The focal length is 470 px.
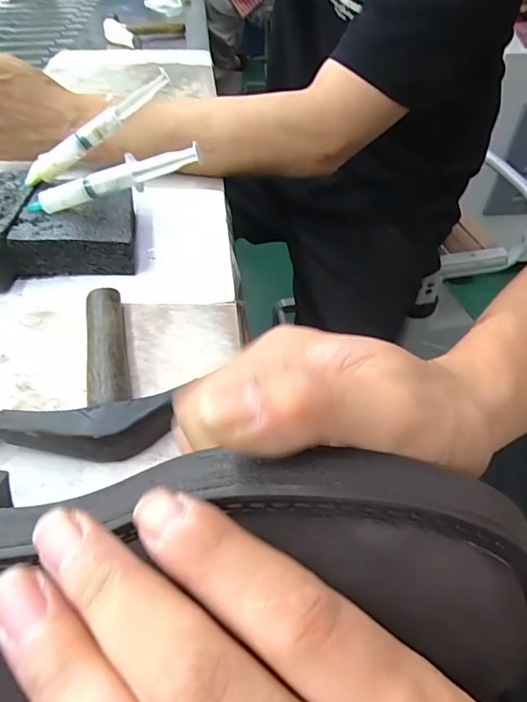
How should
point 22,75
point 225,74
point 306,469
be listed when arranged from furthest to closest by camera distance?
point 225,74
point 22,75
point 306,469

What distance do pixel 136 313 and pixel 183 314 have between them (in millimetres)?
34

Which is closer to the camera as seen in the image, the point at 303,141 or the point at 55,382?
the point at 55,382

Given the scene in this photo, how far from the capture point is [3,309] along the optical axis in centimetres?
34.2

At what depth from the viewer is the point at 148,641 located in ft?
0.33

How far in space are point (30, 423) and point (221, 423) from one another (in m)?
0.16

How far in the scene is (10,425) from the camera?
25.0 centimetres

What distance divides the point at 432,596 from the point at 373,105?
448 millimetres

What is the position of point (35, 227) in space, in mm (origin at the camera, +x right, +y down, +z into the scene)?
(-171, -93, 355)

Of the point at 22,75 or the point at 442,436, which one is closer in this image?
the point at 442,436

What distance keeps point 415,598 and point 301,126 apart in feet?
1.41

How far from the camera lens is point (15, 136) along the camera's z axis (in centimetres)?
44.3

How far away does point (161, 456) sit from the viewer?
0.26 meters

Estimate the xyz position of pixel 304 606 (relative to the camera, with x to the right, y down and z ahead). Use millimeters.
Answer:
(9, 57, 105)

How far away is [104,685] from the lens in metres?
0.10

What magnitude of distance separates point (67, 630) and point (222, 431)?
0.193 feet

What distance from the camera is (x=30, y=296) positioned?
34.8cm

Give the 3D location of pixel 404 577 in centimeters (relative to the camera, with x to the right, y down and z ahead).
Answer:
(3.7, 6.0, 12.5)

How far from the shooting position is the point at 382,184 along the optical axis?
70.5 cm

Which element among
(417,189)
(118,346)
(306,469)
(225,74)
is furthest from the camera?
(225,74)

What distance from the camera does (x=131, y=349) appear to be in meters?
0.32

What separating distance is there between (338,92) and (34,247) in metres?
0.31

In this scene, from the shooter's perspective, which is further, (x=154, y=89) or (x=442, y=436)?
(x=154, y=89)
